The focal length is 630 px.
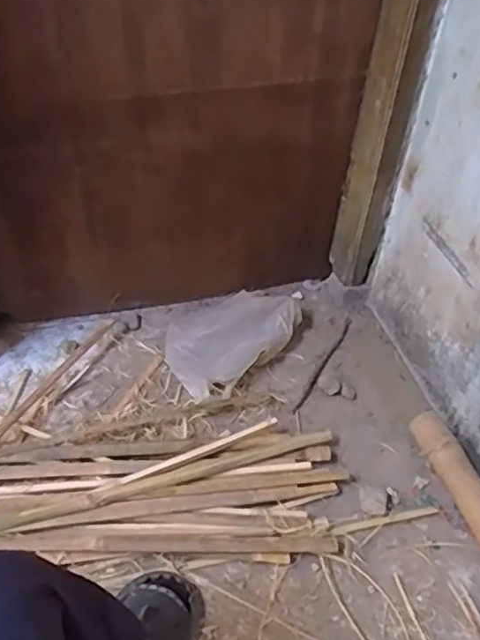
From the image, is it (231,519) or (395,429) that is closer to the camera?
(231,519)

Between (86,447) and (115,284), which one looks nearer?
(86,447)

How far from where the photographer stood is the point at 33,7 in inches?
41.96

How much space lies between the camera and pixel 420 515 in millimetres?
1134

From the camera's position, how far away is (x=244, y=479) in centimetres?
113.7

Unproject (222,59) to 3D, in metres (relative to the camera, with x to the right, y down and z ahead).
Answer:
(-0.032, -0.480, 1.188)

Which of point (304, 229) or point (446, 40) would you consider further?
point (304, 229)

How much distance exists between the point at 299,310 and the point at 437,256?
33.9 cm

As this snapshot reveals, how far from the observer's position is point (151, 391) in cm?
130.8

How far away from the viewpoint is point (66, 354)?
1406 mm

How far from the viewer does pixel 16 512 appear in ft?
3.416

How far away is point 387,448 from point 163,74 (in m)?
0.824

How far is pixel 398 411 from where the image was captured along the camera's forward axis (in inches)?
51.83

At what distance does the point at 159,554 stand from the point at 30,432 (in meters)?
0.377

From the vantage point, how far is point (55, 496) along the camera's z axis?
1.081 metres

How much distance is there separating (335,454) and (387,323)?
0.408 metres

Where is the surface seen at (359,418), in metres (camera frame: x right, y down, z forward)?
(0.245, 0.202, 1.299)

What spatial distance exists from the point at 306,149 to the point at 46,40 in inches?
22.26

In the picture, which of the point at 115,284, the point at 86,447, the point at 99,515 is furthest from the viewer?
the point at 115,284

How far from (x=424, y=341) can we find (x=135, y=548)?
722 millimetres

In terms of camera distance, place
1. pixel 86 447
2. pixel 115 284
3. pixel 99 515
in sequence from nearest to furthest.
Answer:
1. pixel 99 515
2. pixel 86 447
3. pixel 115 284

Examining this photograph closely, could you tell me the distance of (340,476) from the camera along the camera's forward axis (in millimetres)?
1169

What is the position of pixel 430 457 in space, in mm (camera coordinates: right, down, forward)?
(357, 258, 1190)
